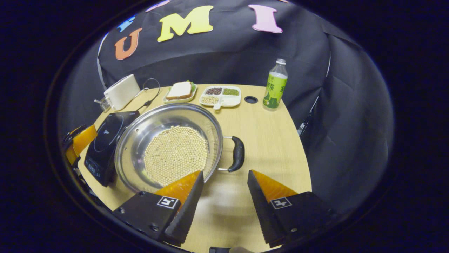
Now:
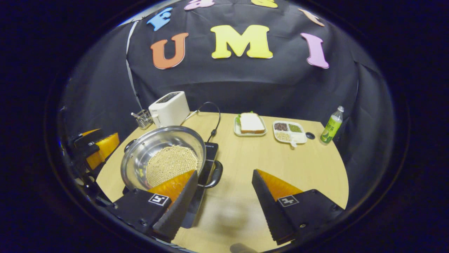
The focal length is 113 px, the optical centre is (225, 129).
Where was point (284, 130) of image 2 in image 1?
[215, 94]
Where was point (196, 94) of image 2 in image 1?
[147, 75]
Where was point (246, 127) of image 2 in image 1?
[172, 94]
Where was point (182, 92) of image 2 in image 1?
[131, 75]
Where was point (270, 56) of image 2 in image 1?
[211, 29]
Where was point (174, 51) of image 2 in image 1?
[130, 43]
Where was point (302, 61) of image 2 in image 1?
[246, 28]
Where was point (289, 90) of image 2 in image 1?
[234, 56]
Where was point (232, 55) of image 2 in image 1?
[174, 36]
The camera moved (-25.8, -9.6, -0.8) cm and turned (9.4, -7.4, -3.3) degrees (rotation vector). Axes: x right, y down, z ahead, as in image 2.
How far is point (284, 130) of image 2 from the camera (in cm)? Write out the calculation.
Same point in image 1: (215, 94)
Lens distortion: too large to triangulate
Depth ≈ 48.8 cm
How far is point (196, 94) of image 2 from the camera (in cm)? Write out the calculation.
Same point in image 1: (147, 75)
Lens distortion: too large to triangulate
Depth ≈ 72.1 cm
